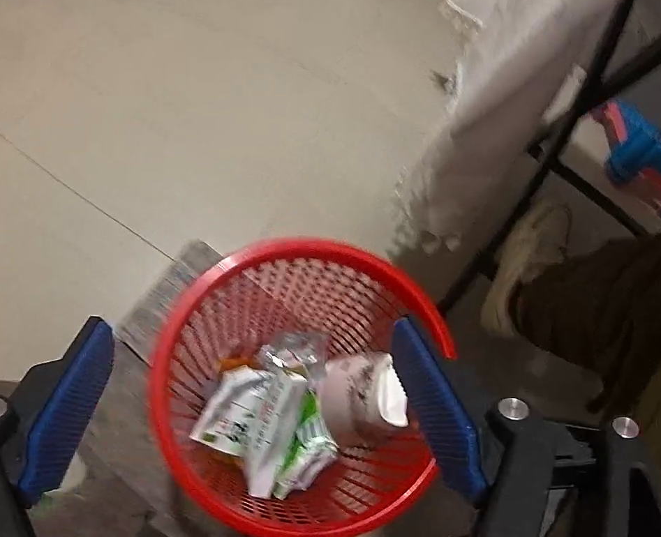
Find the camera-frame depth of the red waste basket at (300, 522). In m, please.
It's roughly 0.251 m from the lens.
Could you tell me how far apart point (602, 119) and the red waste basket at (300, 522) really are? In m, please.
1.663 m or so.
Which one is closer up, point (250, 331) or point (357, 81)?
It's point (250, 331).
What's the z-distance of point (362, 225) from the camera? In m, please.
0.860 m or so.
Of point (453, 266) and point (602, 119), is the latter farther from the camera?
yep
